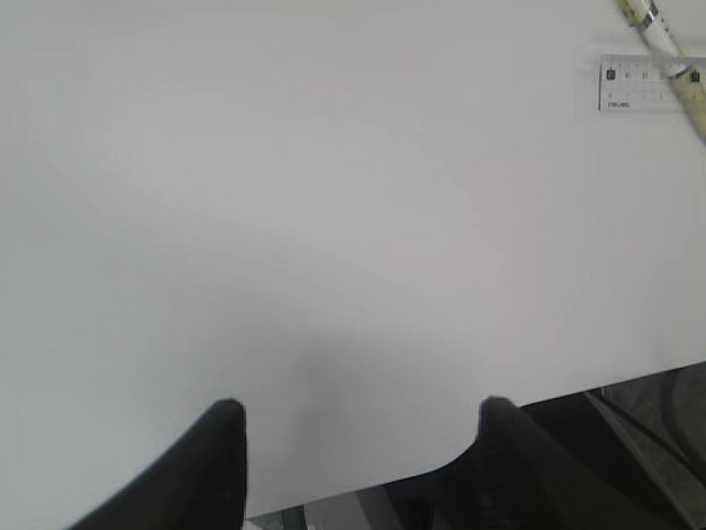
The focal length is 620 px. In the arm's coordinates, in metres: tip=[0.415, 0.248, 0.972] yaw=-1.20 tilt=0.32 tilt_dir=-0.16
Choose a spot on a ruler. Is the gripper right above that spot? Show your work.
Ruler: pixel (635, 87)
Going straight down, the gripper lands at: (291, 304)
Gap right in the picture ≈ 0.190 m
Gap up in the picture ≈ 0.120 m
Picture right, in the arm's axes = (cos(yaw), sin(yaw)) = (cos(-1.20), sin(-1.20)) = (0.362, -0.932)
Picture up, in the arm's axes = (-sin(yaw), cos(yaw)) = (0.932, 0.362)
Move = gap right × picture right + gap up × picture up = 0.190 × (0.362, -0.932) + 0.120 × (0.932, 0.362) = (0.181, -0.134) m
Target = tip + move = (0.415, 0.248) + (0.181, -0.134) = (0.596, 0.114) m
Distance to move = √(0.181² + (-0.134)²) = 0.225 m
Lined up (within 0.02 m)? 0.225 ≥ 0.02, so no
